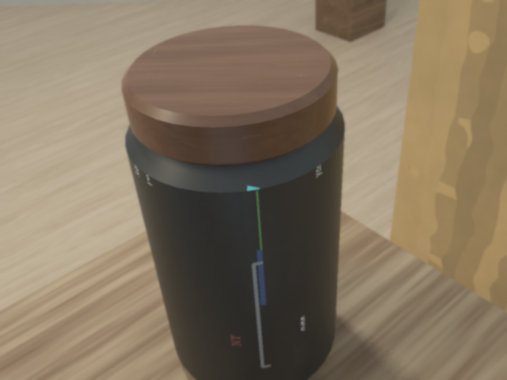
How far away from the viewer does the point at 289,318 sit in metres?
0.177

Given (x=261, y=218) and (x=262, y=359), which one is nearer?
(x=261, y=218)

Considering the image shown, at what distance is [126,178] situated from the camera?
1.891 meters

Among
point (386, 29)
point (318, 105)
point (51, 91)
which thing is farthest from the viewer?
point (386, 29)

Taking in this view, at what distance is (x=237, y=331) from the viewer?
0.176 m

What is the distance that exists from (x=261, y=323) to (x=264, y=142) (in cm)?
6.6

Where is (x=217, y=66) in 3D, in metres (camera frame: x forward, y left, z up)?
(0.154, 0.010, 0.035)

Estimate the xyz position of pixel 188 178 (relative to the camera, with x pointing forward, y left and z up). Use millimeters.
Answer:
(143, 17, 3)

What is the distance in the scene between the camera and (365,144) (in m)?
1.965

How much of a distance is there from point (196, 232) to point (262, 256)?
0.020 metres

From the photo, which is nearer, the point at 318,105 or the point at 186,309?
the point at 318,105

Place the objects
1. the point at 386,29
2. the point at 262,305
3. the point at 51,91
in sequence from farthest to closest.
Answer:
the point at 386,29 > the point at 51,91 > the point at 262,305

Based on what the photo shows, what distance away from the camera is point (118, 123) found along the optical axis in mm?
2189

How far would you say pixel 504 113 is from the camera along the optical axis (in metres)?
0.366

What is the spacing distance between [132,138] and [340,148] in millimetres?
60

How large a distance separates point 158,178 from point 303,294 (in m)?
0.061

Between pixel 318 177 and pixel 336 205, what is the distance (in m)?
0.021

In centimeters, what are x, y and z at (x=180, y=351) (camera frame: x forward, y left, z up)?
(20.6, 2.8, -6.1)

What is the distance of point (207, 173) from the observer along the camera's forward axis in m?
0.142

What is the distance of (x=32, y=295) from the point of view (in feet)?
0.833

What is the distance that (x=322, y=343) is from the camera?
20.0 cm

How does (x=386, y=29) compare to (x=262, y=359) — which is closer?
(x=262, y=359)
